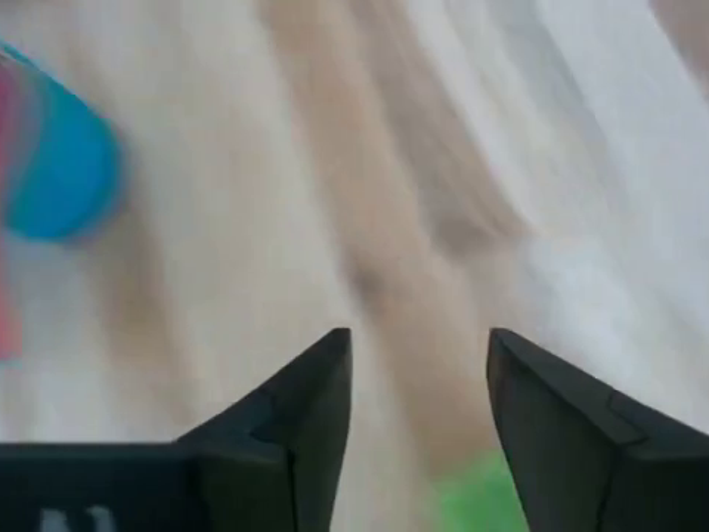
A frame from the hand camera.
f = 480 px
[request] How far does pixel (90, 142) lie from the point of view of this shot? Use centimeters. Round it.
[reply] About 24 centimeters.
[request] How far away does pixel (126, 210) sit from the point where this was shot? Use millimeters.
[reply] Somewhere near 256 millimeters.
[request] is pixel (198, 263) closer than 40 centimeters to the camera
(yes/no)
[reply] Yes
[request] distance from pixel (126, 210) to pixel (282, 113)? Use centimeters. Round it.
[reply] approx 10 centimeters
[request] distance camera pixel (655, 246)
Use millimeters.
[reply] Maybe 188 millimeters.
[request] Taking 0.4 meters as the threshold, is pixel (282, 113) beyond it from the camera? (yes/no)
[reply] No
